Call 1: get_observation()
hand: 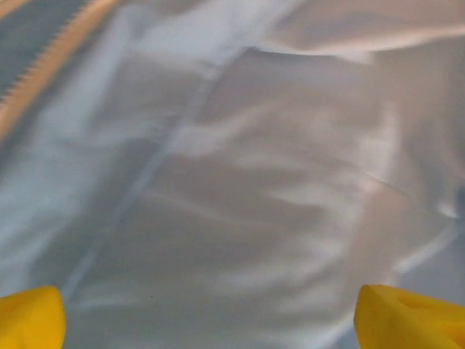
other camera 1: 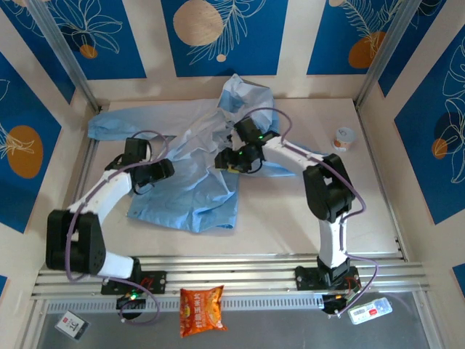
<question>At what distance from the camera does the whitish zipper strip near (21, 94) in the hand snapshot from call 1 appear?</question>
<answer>150 millimeters</answer>
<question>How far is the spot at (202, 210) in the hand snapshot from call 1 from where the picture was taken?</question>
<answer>170 millimeters</answer>
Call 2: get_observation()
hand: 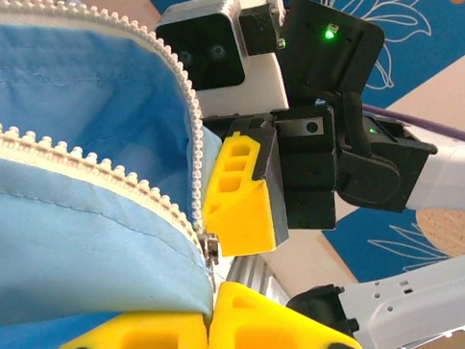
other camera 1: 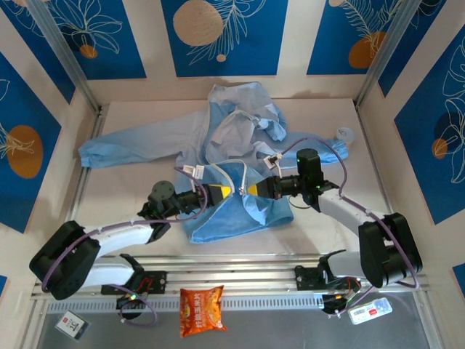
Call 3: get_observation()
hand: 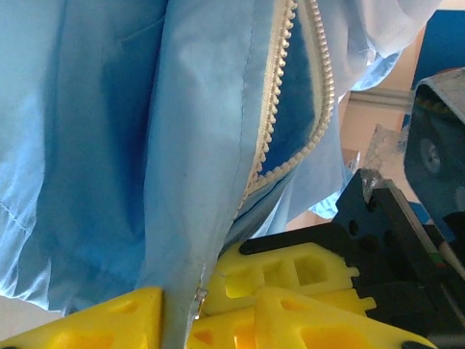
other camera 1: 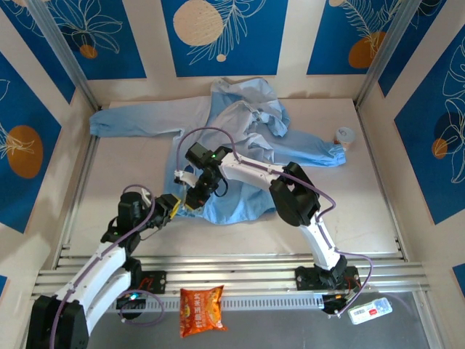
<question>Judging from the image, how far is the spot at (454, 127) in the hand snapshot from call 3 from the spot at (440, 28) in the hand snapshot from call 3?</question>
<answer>731 millimeters</answer>
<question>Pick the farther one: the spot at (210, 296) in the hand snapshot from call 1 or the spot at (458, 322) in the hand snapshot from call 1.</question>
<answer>The spot at (210, 296) in the hand snapshot from call 1</answer>
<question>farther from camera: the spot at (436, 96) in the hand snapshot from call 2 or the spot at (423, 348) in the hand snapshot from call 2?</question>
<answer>The spot at (423, 348) in the hand snapshot from call 2</answer>
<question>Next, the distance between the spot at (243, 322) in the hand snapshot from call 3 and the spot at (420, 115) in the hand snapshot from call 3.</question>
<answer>78 millimeters</answer>
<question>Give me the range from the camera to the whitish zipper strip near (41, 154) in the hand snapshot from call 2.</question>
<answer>63 millimeters</answer>
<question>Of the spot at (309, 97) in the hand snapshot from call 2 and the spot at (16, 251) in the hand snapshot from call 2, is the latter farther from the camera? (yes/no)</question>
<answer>No</answer>
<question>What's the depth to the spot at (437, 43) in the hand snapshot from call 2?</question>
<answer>597 millimeters</answer>
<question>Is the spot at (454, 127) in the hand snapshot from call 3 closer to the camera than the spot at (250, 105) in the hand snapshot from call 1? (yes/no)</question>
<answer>Yes</answer>
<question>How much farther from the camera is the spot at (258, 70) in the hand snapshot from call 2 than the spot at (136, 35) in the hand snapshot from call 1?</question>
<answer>39 millimeters</answer>
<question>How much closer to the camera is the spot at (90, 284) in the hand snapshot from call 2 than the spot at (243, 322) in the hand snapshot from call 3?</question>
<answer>48 millimeters</answer>
